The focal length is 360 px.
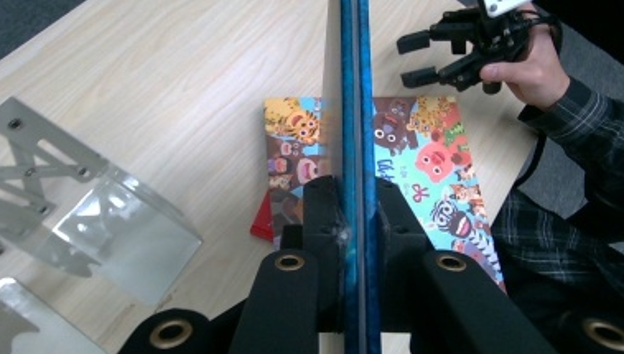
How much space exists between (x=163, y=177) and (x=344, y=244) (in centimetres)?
38.0

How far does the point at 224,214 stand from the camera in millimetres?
414

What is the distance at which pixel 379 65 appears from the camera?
51.6 cm

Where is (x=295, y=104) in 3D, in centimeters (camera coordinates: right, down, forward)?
(-2.0, -8.9, 44.1)

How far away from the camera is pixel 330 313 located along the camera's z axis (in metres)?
0.08

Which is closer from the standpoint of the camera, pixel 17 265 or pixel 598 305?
pixel 17 265

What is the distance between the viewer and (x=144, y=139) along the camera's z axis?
427mm

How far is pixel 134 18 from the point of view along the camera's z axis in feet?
1.56

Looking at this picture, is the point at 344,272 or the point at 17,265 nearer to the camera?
the point at 344,272

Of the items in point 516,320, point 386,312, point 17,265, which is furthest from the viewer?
point 17,265

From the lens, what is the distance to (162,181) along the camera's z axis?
0.41m

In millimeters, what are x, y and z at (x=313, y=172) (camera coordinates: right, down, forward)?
(2, -6, 416)

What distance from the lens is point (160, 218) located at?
0.40m

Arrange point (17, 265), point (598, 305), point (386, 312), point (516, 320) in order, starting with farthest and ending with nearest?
1. point (598, 305)
2. point (17, 265)
3. point (386, 312)
4. point (516, 320)

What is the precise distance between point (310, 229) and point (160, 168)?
381mm

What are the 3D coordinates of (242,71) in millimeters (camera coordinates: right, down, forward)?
(-92, -140, 476)

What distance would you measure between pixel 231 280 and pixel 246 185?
11.1 centimetres

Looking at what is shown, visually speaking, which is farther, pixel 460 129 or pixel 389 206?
pixel 460 129

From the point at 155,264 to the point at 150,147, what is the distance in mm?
137

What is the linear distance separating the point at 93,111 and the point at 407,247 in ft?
1.51

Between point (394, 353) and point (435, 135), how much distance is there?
26.6 cm

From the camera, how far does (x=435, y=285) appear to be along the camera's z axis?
0.212 ft

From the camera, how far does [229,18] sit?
49.9 centimetres
